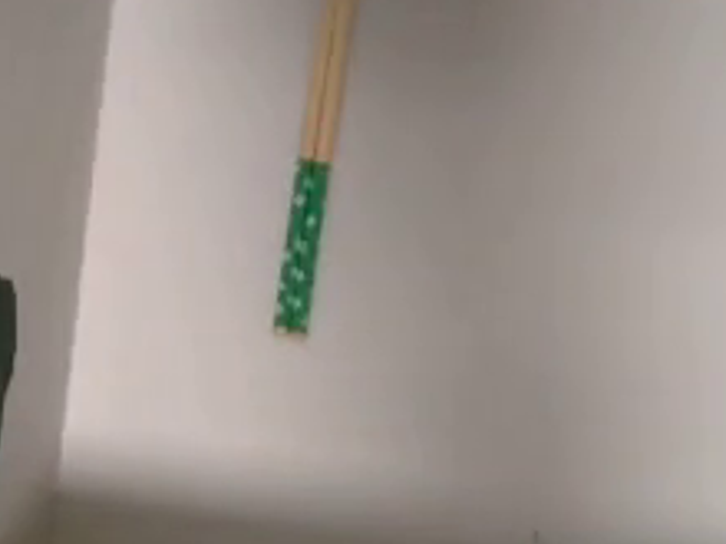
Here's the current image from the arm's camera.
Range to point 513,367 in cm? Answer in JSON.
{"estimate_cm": 43.2}
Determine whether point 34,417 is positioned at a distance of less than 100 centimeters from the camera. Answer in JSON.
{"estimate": true}
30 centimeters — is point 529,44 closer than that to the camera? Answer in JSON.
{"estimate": false}
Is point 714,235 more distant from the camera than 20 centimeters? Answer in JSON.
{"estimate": true}
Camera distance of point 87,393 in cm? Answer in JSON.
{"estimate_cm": 44.8}
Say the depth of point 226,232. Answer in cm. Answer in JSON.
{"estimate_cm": 45.2}
